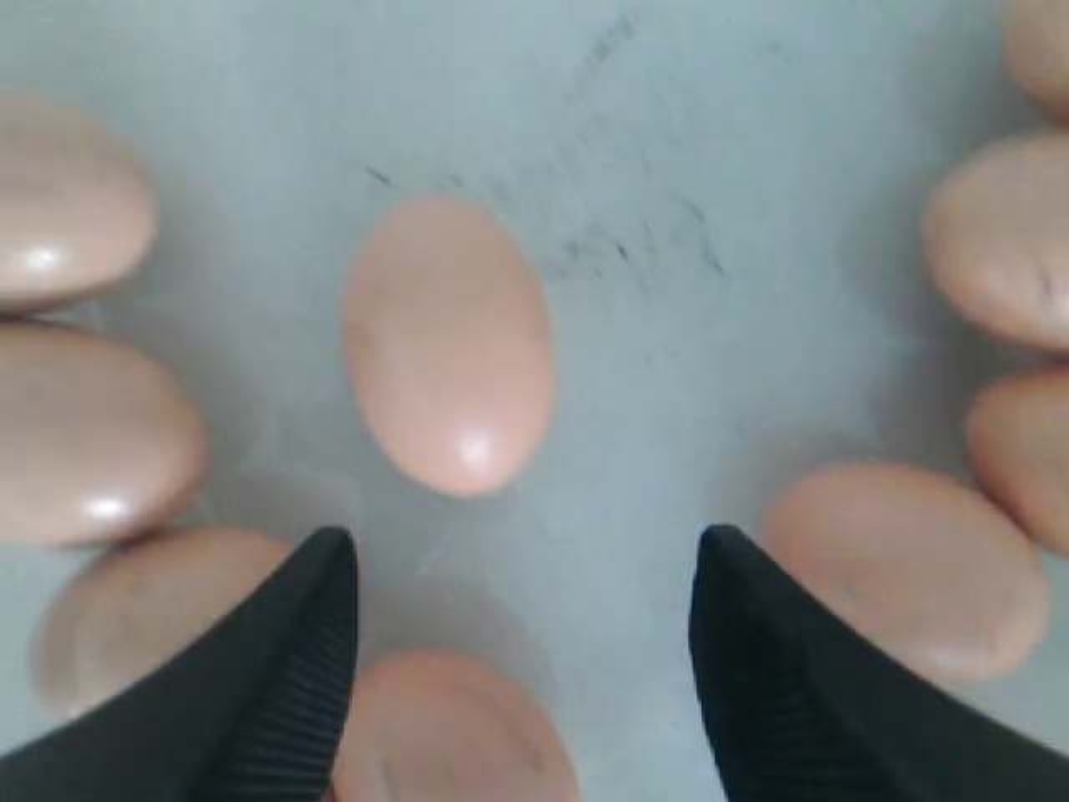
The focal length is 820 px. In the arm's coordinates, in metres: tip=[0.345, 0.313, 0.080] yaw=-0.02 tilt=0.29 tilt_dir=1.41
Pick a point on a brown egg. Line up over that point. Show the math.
Brown egg: pixel (102, 435)
Spot straight below the gripper: (510, 468)
Gap right in the image ~ -0.078 m
Gap up in the image ~ 0.014 m
Image right, in the arm's axes = (cos(yaw), sin(yaw)) = (cos(-0.02), sin(-0.02)) = (1.000, -0.020)
Image up, in the arm's axes = (-sin(yaw), cos(yaw)) = (0.020, 1.000)
Move = gap right * image right + gap up * image up = -0.078 * (1.000, -0.020) + 0.014 * (0.020, 1.000) = (-0.078, 0.016) m
Target = tip + move = (0.345, 0.313) + (-0.078, 0.016) = (0.267, 0.329) m
Length of the move = sqrt((-0.078)**2 + 0.016**2) = 0.080 m
Lined up to begin with (within 0.02 m)? 0.080 >= 0.02, so no
